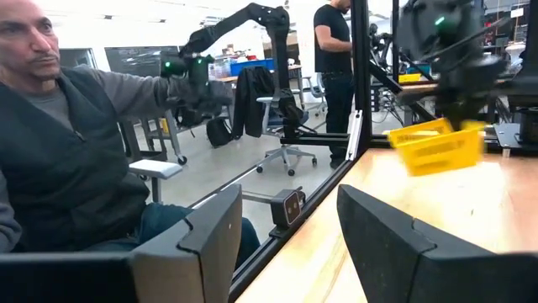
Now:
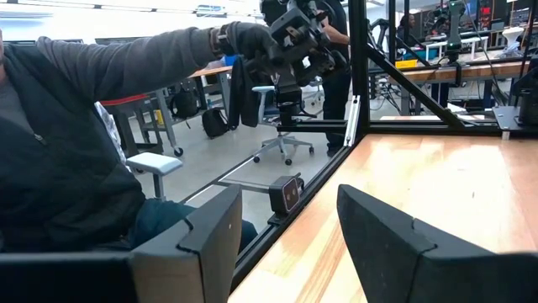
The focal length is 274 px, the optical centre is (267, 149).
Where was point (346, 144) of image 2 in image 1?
[348, 158]
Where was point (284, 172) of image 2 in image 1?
[287, 183]
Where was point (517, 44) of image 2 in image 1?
[520, 60]
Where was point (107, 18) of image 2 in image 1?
[117, 28]
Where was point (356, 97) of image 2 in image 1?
[359, 111]
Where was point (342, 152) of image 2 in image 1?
[344, 166]
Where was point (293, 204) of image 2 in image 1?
[294, 218]
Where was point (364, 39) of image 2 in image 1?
[366, 55]
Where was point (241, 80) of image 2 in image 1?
[246, 90]
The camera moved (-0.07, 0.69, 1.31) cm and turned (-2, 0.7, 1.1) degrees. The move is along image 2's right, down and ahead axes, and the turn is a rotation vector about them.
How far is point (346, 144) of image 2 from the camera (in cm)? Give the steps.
In image 1: (348, 158)
Lens distortion: small
Corrected for the turn = (348, 158) rotated by (2, -0.7, -1.1) degrees = (344, 147)
Disparity in y = 147 - 144 = 3 px, too small to triangulate
Estimated depth ≈ 69.8 cm
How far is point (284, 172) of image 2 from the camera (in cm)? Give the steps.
In image 1: (287, 183)
Lens distortion: small
Corrected for the turn = (287, 183) rotated by (2, -0.7, -1.1) degrees = (284, 173)
Disparity in y = 173 - 172 = 1 px, too small to triangulate
Estimated depth ≈ 270.8 cm
